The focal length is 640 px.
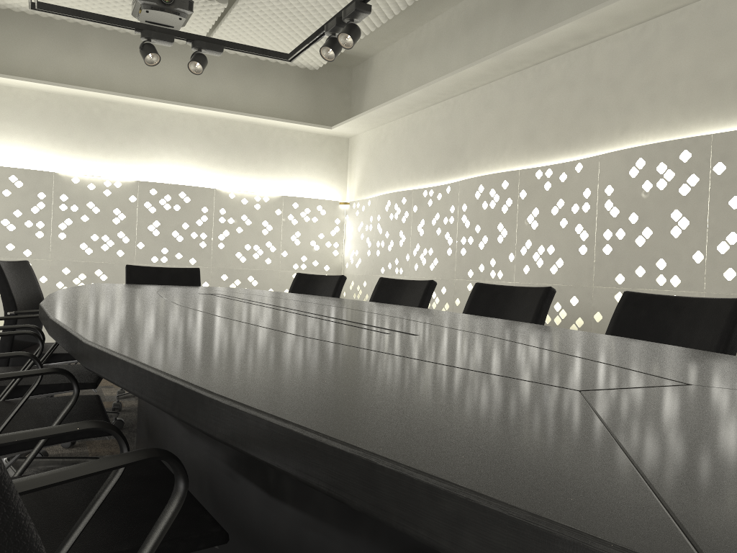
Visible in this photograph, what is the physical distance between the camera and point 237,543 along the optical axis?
1171 mm

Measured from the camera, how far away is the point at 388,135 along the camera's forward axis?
527 centimetres

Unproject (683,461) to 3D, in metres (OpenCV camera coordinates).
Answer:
(0.21, 0.12, 0.42)

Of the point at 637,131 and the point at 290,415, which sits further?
the point at 637,131

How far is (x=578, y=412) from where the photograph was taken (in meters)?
0.57

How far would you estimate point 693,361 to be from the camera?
100 centimetres

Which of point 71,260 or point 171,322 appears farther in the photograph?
point 71,260

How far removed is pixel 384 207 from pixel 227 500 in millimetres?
4023

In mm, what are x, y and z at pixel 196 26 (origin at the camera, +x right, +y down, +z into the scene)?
(-1244, -1812, 4625)

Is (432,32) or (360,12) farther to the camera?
(432,32)

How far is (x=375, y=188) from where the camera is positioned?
17.9ft

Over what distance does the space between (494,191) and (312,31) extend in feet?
5.97

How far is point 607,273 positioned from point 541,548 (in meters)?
2.98

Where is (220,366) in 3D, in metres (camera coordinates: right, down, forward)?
(-0.17, 0.10, 0.73)

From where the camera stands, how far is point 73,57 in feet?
16.0

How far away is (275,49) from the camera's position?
16.5 feet

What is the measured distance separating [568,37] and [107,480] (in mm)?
3152

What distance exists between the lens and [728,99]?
2.63 meters

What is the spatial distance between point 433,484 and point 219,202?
514 cm

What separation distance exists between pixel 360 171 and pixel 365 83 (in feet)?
2.54

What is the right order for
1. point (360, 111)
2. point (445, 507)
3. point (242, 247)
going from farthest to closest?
1. point (360, 111)
2. point (242, 247)
3. point (445, 507)

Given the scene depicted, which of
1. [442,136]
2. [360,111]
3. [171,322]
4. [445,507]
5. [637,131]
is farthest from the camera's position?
[360,111]

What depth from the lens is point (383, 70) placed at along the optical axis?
540 centimetres
